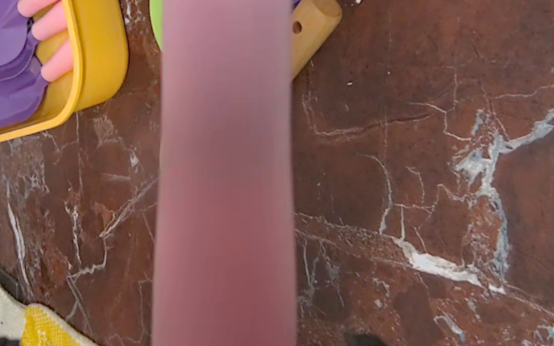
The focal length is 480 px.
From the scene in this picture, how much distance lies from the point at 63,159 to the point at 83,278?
11.2 cm

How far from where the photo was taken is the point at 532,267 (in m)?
0.273

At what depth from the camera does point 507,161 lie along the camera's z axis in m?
0.263

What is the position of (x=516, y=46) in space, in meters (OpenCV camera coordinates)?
(0.109, -0.058, 0.246)

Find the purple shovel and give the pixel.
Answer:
[228, 146]

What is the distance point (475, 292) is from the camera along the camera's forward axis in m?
0.289

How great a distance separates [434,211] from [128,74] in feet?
0.778

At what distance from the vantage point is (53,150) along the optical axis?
0.444 metres

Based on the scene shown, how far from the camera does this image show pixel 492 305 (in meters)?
0.287

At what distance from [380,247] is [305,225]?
0.153 ft

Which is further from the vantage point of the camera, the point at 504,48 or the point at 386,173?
the point at 386,173

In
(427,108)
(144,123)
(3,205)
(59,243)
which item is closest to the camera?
(427,108)

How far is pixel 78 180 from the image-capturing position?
43.5 cm

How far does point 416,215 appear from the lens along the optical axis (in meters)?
0.292

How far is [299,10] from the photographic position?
0.250 meters

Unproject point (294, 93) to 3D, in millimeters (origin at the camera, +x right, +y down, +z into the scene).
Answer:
(9, -47, 305)

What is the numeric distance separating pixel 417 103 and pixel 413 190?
0.150 ft

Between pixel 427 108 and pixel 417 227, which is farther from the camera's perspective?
pixel 417 227
